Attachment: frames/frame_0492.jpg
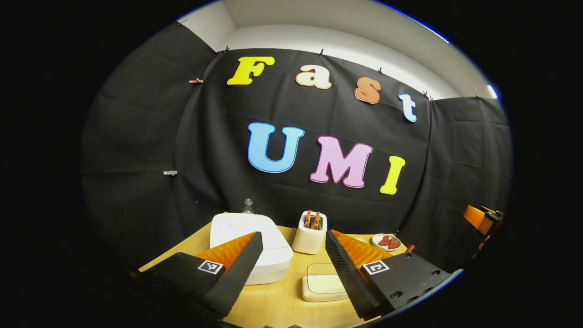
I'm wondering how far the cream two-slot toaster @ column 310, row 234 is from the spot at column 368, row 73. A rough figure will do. 123 cm
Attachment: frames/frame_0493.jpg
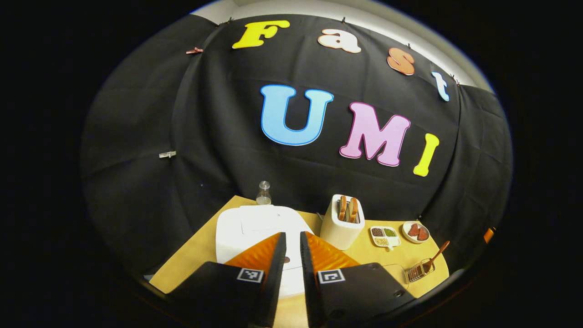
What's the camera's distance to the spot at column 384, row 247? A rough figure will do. 44 cm
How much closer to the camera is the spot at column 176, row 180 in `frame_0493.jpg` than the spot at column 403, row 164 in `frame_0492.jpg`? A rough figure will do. 14 cm
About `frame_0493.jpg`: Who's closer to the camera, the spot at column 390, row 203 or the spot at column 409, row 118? The spot at column 409, row 118
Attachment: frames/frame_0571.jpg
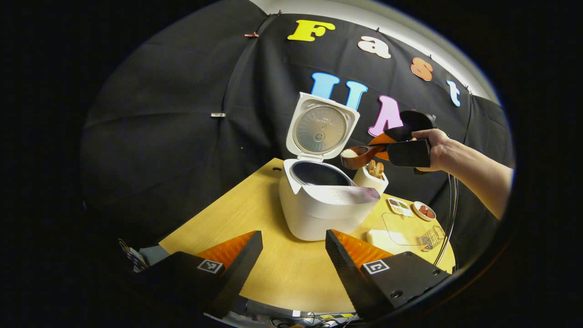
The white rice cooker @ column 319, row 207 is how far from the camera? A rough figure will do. 27 cm
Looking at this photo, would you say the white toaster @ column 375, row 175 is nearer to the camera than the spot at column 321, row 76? Yes
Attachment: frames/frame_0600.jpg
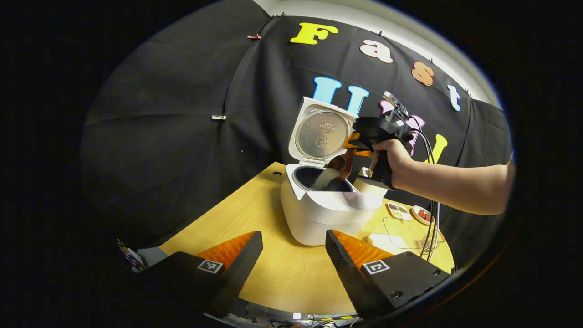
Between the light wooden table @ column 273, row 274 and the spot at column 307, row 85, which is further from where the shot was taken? The spot at column 307, row 85
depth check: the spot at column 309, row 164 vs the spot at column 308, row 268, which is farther The spot at column 309, row 164
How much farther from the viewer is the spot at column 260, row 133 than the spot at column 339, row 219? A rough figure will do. 57 cm
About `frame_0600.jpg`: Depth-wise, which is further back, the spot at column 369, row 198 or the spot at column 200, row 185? The spot at column 200, row 185
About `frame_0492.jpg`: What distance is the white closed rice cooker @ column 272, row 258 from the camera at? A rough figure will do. 30 cm
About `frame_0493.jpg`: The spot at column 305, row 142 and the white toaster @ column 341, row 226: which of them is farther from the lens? The spot at column 305, row 142
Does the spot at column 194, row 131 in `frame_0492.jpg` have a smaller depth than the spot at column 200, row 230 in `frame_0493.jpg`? No
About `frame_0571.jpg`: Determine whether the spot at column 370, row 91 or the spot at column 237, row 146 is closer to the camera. The spot at column 370, row 91
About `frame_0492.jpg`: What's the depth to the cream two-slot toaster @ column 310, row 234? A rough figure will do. 53 cm
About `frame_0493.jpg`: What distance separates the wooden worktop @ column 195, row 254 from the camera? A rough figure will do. 31 cm
